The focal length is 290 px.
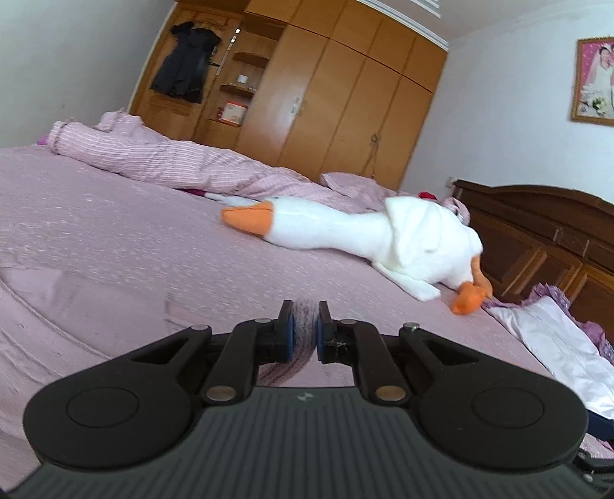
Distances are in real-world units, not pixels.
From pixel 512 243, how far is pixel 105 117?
80.20 inches

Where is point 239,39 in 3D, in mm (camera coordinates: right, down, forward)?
(-780, -2321, 2626)

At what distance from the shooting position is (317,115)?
2506 millimetres

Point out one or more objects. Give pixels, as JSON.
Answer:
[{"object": "pink garment", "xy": [305, 325]}]

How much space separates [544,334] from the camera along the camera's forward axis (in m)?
0.624

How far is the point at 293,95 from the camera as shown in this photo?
7.921 feet

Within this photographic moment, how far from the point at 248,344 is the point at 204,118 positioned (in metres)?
3.281

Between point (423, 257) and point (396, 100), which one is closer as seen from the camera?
point (423, 257)

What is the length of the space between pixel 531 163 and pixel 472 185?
48.1 cm

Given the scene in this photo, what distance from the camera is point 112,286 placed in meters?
0.285

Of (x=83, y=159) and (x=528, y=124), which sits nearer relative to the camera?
(x=83, y=159)

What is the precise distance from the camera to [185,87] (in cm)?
254.3

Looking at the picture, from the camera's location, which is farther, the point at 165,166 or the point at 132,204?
the point at 165,166

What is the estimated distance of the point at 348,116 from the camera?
2.543 meters

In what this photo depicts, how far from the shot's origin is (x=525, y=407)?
0.044 m

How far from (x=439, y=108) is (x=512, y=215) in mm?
1626

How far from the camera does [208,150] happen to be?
2.818 feet

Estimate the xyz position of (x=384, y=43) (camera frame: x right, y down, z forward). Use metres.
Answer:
(0.783, -2.010, 2.328)
